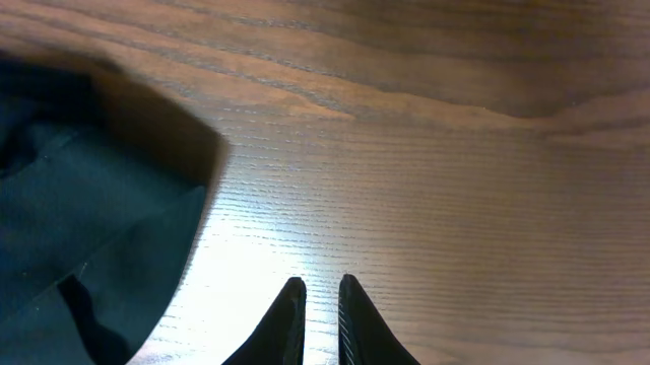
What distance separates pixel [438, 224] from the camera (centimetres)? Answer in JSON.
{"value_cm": 23.7}
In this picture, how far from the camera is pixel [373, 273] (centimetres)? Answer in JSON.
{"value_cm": 24.1}
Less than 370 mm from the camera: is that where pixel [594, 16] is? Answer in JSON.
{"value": true}
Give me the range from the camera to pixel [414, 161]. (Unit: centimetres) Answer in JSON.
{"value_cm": 22.8}
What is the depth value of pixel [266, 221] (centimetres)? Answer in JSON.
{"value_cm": 22.9}
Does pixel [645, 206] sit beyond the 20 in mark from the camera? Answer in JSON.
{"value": false}
